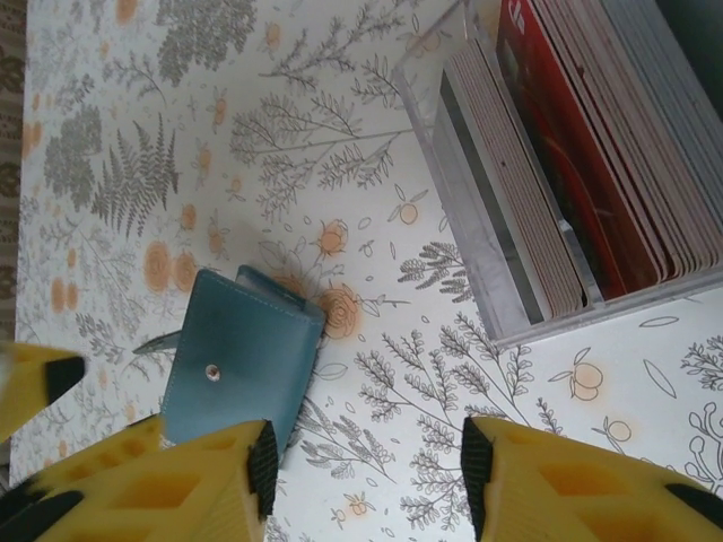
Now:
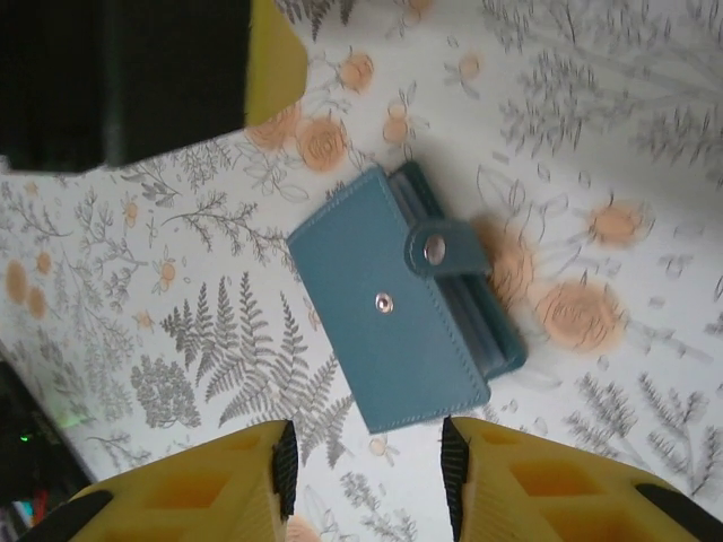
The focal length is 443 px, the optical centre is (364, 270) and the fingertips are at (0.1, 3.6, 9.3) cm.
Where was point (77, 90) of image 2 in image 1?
out of view
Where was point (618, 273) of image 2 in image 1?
[344, 272]
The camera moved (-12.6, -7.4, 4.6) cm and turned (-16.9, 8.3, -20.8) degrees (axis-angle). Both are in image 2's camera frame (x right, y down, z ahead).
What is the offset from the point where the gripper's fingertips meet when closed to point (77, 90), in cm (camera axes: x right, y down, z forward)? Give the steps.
Match in image 1: out of view, so can't triangulate
Depth ≈ 10.0 cm
Right of the camera = (x - centre x) · depth / focal length = (77 - 364) · 10.0 / 443 = -6.5 cm
Down from the camera = (y - centre y) · depth / focal length = (90 - 270) · 10.0 / 443 = -4.1 cm
From the fingertips = (right, down, depth) - fingertips = (-6.5, -4.1, 10.0) - (0.1, 3.6, 9.3) = (-6.6, -7.7, 0.7) cm
Between the fingers? no
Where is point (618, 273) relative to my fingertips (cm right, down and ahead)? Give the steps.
Match in image 1: (344, 272)
Lens distortion: small
Corrected for the turn = (344, 272) rotated by (16.9, -8.3, 20.8) degrees = (303, 119)
Disparity in x = 303 - 618 = -315 px
Pixels from centre = 303 - 364 = -61 px
Depth = (focal length · move right - pixels from centre · move ahead) / disparity = (443 · (-12.6) - (-61) · 4.6) / (-315) = (-5581.8 - (-280.6)) / (-315) = -5301.2 / (-315) = 16.8 cm
Right of the camera = (x - centre x) · depth / focal length = (618 - 364) · 16.8 / 443 = 9.6 cm
Down from the camera = (y - centre y) · depth / focal length = (273 - 270) · 16.8 / 443 = 0.1 cm
From the fingertips = (right, down, depth) - fingertips = (9.6, 0.1, 16.8) - (0.1, 3.6, 9.3) = (9.5, -3.5, 7.5) cm
Between the fingers? no
